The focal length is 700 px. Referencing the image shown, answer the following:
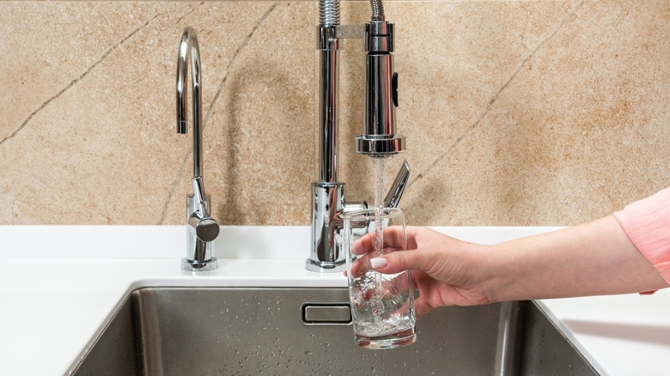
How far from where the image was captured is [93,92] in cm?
102

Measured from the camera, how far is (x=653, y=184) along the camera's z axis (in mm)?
1069

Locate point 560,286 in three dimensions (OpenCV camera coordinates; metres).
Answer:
(0.25, 0.11, 0.76)

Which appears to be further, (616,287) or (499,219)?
(499,219)

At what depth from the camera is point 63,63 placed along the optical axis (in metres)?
1.02

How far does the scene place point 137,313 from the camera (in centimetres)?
95

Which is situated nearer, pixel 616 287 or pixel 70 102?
pixel 616 287

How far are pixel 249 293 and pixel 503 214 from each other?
409 mm

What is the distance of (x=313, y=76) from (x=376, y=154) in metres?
0.25

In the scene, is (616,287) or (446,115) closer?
(616,287)

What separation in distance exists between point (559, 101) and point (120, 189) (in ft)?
2.20

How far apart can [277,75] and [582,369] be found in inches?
22.7

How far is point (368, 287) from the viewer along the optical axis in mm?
750

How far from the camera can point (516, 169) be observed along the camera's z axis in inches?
42.0

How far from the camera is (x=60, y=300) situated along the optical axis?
0.86m

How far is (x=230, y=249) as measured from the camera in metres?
1.08

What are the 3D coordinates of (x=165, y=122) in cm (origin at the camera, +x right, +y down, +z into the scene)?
(-25, -10, 104)

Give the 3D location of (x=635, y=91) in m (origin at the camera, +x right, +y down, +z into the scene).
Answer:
(0.45, -0.14, 1.04)

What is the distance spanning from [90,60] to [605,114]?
0.76 metres

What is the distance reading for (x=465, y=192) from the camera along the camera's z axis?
1074 mm

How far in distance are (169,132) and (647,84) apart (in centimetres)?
71
